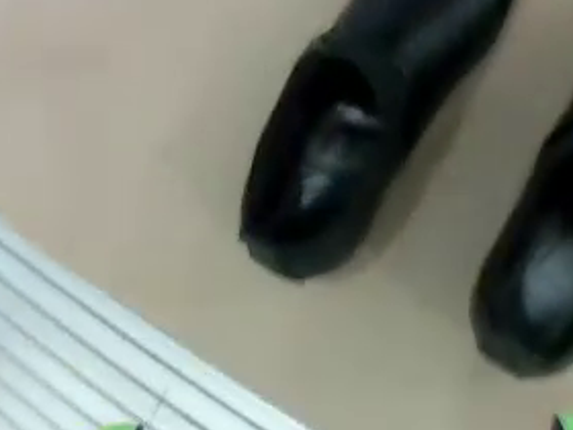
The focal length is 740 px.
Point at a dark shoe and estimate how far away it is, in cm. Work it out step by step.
Pixel: (367, 87)
Endpoints: (328, 31), (440, 106)
Size in pixels = √((440 − 328)² + (106 − 31)²) = 135 px
Actual size ≈ 7.4 cm
Distance from the camera = focal length × actual size ÷ size in pixels = 740 × 7.4 ÷ 135 = 40.6 cm
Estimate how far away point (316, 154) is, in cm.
41.2
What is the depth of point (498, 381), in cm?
43.6
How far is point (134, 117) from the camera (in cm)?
50.2
